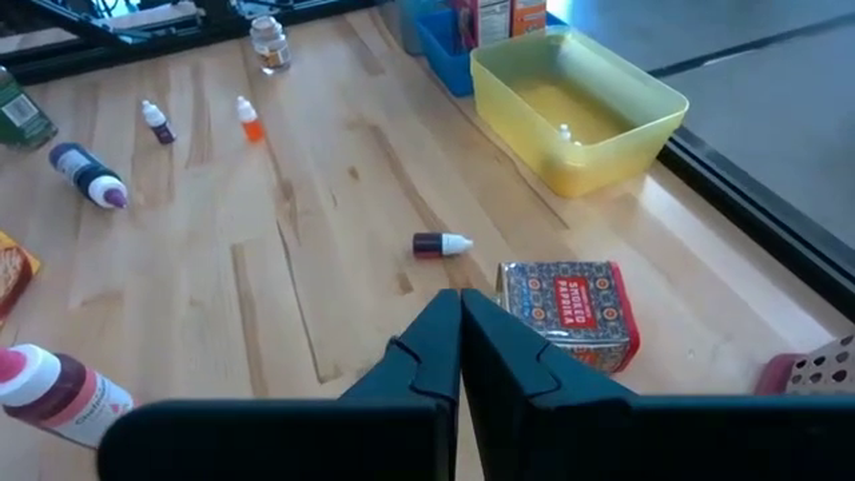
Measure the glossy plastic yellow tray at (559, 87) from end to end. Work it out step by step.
Physical size ≈ 20.8 cm
Edge pixels: (471, 54), (651, 163)
Size in the image = √((651 − 471)² + (163 − 54)²) = 210 px
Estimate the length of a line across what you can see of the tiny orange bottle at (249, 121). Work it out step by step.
Physical size ≈ 4.7 cm
Edge pixels: (239, 98), (258, 140)
Size in the image = √((258 − 239)² + (140 − 98)²) = 46 px
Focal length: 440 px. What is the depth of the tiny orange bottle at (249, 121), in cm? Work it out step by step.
Distance from the camera = focal length × physical size ÷ size in the image = 440 × 4.7 ÷ 46 = 45.0 cm
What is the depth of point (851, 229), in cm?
133.8
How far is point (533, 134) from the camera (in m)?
0.391
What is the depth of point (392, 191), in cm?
41.5
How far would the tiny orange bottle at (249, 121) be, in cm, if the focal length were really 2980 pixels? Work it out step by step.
Distance from the camera = focal length × physical size ÷ size in the image = 2980 × 4.7 ÷ 46 = 304.5 cm
